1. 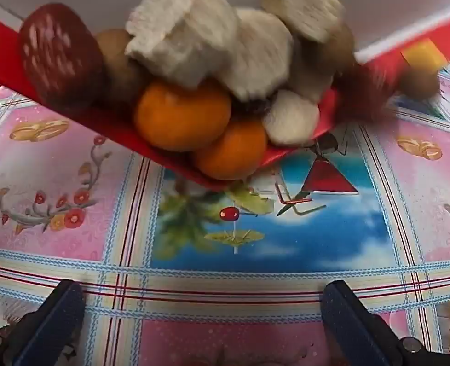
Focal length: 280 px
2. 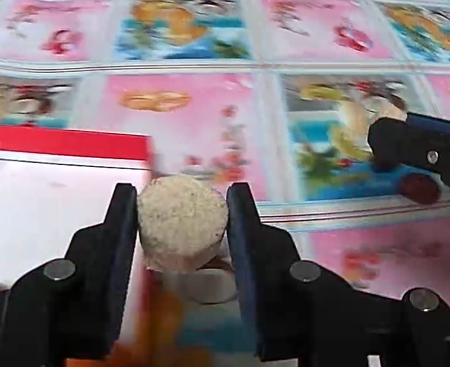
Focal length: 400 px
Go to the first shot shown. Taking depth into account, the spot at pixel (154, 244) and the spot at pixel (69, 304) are 0.047 m apart.
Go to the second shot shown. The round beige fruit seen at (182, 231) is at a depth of 0.116 m.
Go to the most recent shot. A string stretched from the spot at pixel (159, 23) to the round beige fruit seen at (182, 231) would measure 0.307 m.
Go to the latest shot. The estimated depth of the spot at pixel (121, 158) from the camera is 0.244 m.
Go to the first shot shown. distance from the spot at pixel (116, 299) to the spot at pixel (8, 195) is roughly 0.097 m
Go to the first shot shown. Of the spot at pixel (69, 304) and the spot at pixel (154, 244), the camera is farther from the spot at pixel (154, 244).
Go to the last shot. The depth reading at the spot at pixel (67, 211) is 0.226 m.
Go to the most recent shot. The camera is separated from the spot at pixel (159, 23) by 0.367 m.
